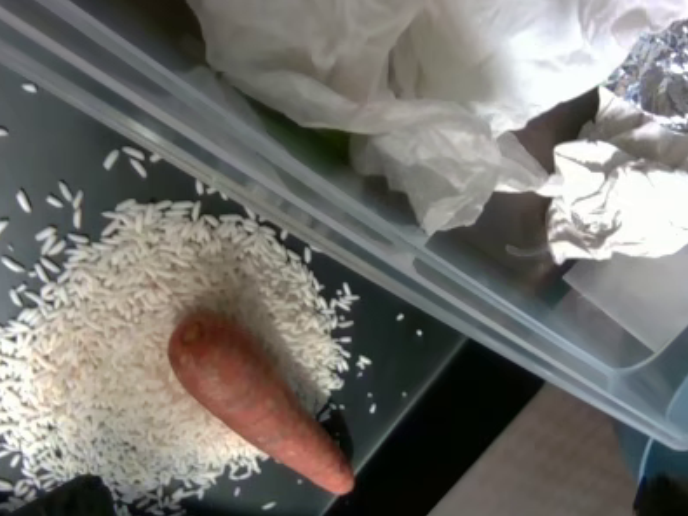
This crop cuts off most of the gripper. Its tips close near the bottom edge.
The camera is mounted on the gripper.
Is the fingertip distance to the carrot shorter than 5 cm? No
